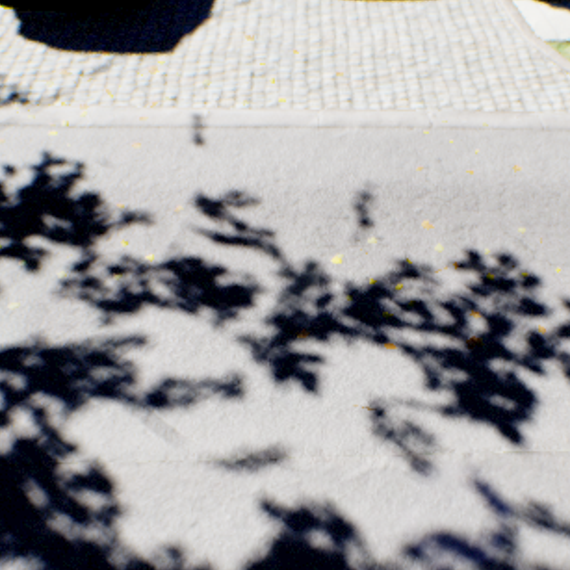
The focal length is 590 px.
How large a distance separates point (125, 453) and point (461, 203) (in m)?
4.12

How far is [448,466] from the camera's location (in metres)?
4.14

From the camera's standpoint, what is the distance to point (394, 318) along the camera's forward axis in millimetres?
5201

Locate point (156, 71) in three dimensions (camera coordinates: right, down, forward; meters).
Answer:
(-1.54, -2.60, 8.30)

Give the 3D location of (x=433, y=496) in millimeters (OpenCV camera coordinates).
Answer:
(1068, 1522, 3987)

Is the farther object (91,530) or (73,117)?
(73,117)

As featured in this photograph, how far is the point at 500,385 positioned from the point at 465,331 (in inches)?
24.2

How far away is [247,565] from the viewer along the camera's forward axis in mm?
3764

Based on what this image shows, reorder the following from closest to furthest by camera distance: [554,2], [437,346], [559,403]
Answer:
1. [559,403]
2. [437,346]
3. [554,2]

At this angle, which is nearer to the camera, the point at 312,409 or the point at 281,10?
the point at 312,409

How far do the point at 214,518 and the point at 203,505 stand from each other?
13 cm

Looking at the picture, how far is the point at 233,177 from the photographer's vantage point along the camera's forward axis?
6762 millimetres

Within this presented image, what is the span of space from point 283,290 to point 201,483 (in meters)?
1.98

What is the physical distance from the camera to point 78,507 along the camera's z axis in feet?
13.7

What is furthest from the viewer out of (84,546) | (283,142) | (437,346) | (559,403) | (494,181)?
(283,142)

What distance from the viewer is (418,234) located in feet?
19.5

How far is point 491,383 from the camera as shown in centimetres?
464

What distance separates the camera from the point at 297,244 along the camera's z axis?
5.95 meters

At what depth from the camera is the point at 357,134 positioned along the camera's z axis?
7215 mm

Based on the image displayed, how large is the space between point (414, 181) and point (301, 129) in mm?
1582

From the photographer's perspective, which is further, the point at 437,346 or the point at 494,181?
the point at 494,181

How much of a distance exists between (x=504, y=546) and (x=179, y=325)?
320 centimetres

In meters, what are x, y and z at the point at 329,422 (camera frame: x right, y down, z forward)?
(0.36, 1.08, 4.50)
